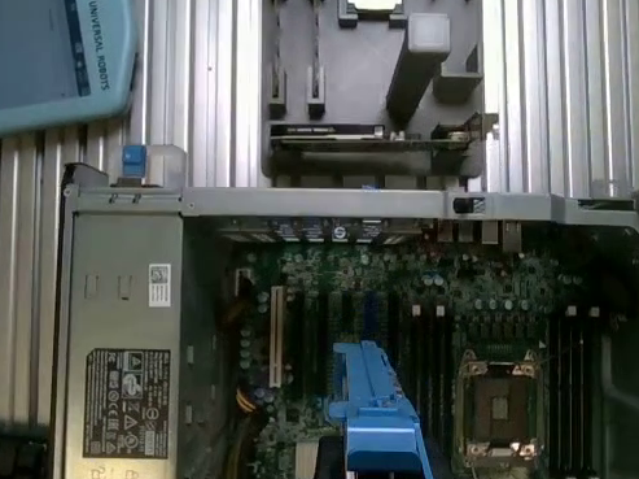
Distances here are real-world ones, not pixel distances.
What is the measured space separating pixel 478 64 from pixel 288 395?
0.333 meters

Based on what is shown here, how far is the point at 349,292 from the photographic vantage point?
0.451 m

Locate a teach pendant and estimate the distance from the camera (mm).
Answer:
[16,29], 466 mm

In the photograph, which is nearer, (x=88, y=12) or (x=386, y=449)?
(x=386, y=449)

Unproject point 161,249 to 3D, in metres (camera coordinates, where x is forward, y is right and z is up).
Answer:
(0.310, -0.095, -0.006)

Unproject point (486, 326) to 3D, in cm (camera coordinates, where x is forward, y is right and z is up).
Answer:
(44.0, 14.7, -7.6)

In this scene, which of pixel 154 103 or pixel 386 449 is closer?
pixel 386 449

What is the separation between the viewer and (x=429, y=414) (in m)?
0.440

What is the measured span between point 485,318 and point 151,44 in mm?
401

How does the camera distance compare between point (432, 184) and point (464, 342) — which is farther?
point (432, 184)

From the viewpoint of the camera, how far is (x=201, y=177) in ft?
1.567

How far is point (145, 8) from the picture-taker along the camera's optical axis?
496mm

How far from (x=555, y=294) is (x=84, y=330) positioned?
0.378m

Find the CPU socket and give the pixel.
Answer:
(498,412)

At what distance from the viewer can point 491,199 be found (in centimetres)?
30.5

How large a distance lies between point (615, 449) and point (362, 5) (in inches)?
17.87

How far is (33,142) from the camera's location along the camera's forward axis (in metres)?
0.487

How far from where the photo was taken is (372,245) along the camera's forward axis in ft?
1.494

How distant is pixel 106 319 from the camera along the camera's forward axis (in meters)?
0.307
